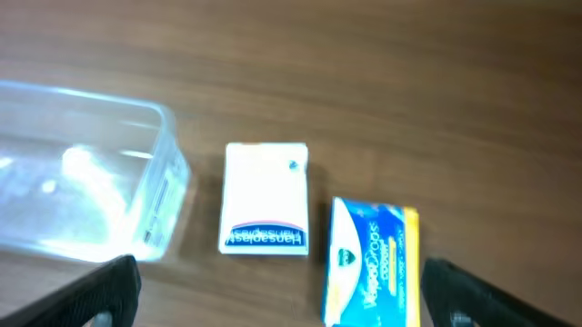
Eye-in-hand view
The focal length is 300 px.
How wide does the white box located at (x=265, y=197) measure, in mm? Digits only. 81
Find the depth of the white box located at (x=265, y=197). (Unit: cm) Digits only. 27.8
